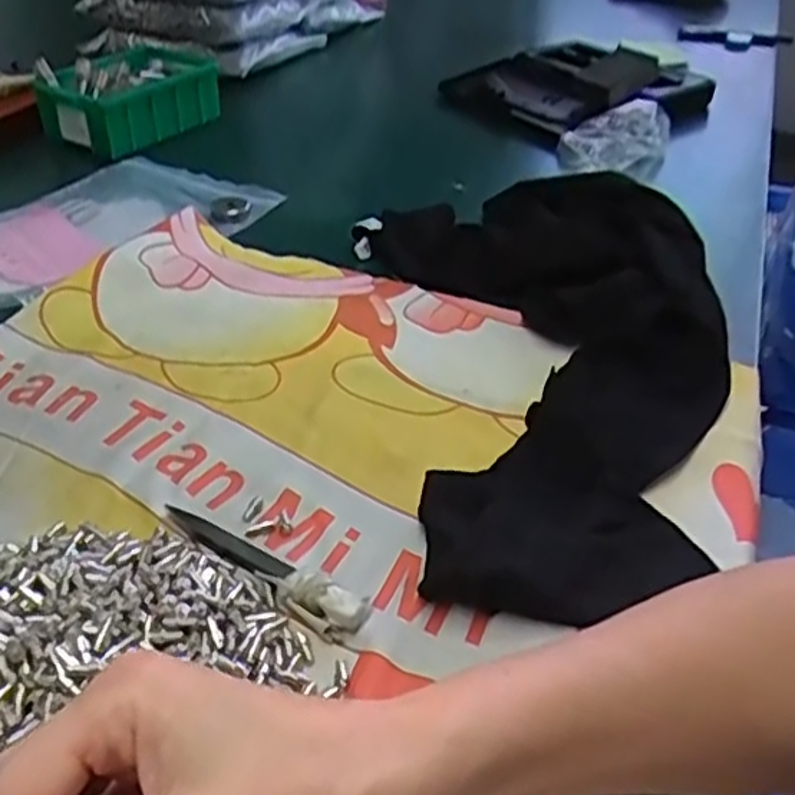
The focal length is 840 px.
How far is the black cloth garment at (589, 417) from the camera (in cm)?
48.4
